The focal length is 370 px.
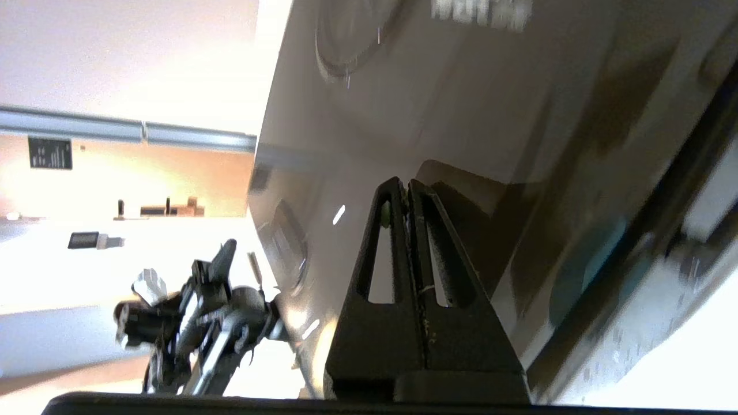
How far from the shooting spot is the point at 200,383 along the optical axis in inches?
24.62

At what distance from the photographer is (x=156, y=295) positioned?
0.591m

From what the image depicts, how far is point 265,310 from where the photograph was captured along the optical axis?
2.110ft

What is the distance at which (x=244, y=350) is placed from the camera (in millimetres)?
651

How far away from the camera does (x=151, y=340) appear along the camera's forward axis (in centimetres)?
58.4

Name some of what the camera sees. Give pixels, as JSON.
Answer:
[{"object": "glossy lid", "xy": [462, 104]}]

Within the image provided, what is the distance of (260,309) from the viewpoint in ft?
2.078

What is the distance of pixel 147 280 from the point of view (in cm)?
58.3

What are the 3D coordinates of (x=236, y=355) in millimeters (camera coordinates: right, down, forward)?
(-234, 258, 644)

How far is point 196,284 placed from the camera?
58.9 centimetres
